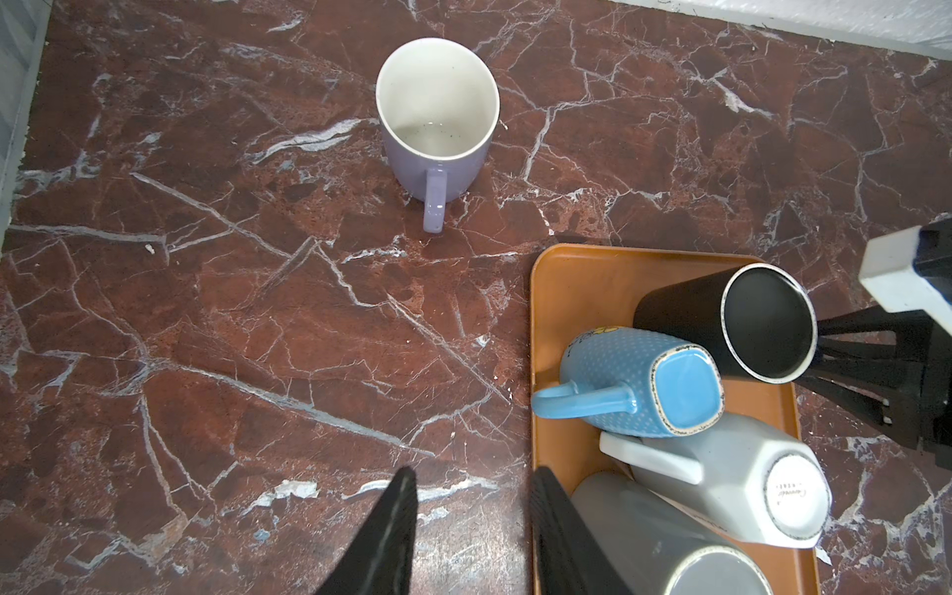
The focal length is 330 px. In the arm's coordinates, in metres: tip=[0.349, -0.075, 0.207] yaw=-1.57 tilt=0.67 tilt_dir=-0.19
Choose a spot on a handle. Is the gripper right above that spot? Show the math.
Handle: pixel (434, 207)
Where the gripper would land: (435, 407)
Offset right in the image ≈ -0.007 m
Offset up in the image ≈ 0.137 m
Image right, in the arm's axes = (cos(yaw), sin(yaw)) = (cos(-1.57), sin(-1.57)) = (0.001, -1.000)
Image up, in the arm's axes = (-sin(yaw), cos(yaw)) = (1.000, 0.001)
Move = offset right × image right + offset up × image up = -0.007 × (0.001, -1.000) + 0.137 × (1.000, 0.001) = (0.137, 0.007) m
Target = tip + move = (0.349, -0.075) + (0.137, 0.007) = (0.486, -0.068) m
Distance to move = √(0.137² + 0.007²) = 0.137 m
Lined up (within 0.02 m)? 0.137 ≥ 0.02, so no
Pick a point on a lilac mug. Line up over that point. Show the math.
Lilac mug: pixel (438, 93)
Where the gripper would land: (435, 407)
Offset right in the image ≈ -0.005 m
Offset up in the image ≈ 0.240 m
Image right, in the arm's axes = (cos(yaw), sin(yaw)) = (cos(-1.57), sin(-1.57)) = (0.001, -1.000)
Image up, in the arm's axes = (-sin(yaw), cos(yaw)) = (1.000, 0.001)
Move = offset right × image right + offset up × image up = -0.005 × (0.001, -1.000) + 0.240 × (1.000, 0.001) = (0.240, 0.005) m
Target = tip + move = (0.349, -0.075) + (0.240, 0.005) = (0.589, -0.070) m
Distance to move = √(0.240² + 0.005²) = 0.240 m
Lined up to begin with (within 0.02 m)? 0.240 ≥ 0.02, so no
